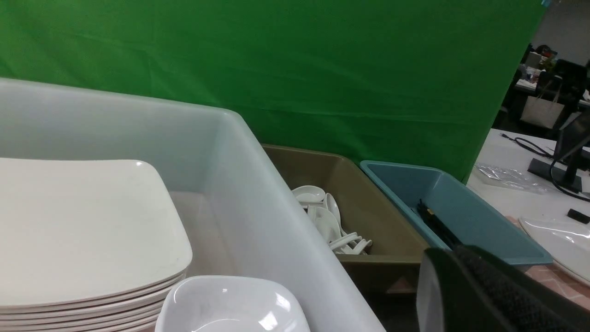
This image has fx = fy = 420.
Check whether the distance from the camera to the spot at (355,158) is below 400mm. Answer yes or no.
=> no
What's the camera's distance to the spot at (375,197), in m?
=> 0.714m
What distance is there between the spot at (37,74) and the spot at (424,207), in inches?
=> 29.3in
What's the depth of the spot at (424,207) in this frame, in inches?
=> 35.4in
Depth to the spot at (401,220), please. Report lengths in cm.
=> 65.3cm
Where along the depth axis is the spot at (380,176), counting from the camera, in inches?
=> 32.8in
